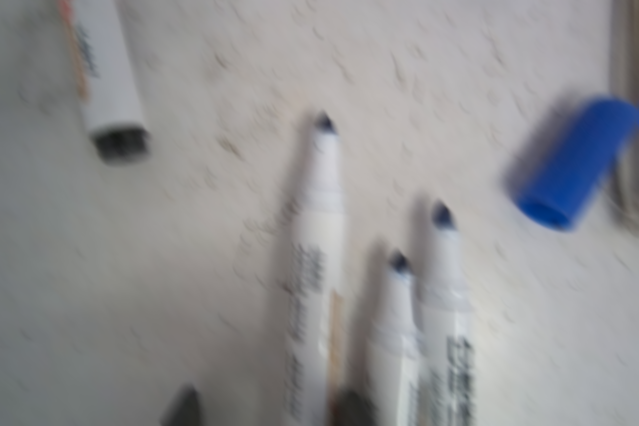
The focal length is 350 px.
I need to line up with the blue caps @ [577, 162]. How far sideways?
Right: 8.2 cm.

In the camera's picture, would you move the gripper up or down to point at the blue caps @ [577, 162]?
Up.

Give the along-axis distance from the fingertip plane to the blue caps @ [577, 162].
About 2.6 cm.

